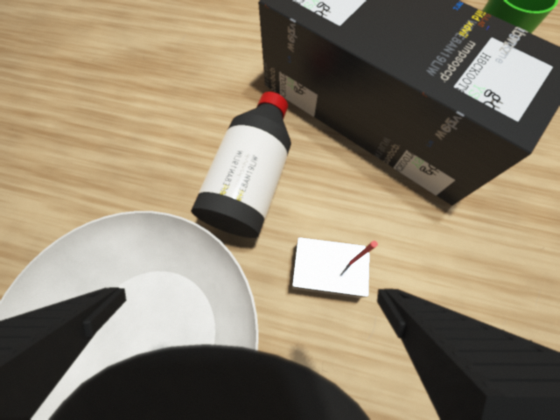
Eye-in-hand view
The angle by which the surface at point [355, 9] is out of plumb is 90°.
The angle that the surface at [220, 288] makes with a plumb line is 43°.
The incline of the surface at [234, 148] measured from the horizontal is 17°.
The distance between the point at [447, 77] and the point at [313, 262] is 179 millimeters.
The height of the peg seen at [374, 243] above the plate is 67 millimeters.
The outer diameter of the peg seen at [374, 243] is 4 millimeters.
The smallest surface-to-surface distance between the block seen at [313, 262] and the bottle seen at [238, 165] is 33 millimeters.
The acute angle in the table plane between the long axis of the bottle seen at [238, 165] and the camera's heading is 19°.
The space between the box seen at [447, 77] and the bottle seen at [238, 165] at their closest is 28 millimeters.
